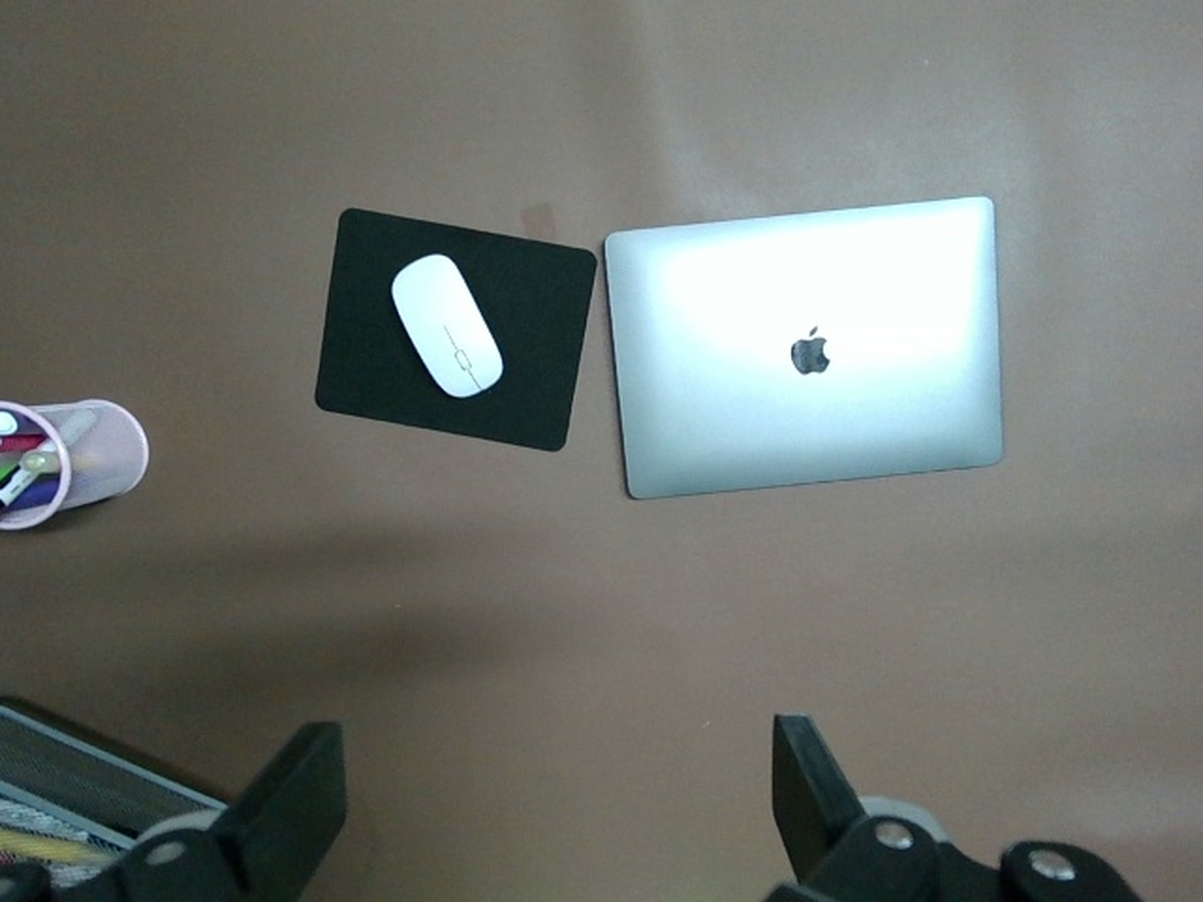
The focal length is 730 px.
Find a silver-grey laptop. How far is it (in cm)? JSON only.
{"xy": [812, 346], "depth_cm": 57.4}
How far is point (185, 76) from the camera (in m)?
0.561
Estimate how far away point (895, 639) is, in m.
0.611
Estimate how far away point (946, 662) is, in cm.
61.3
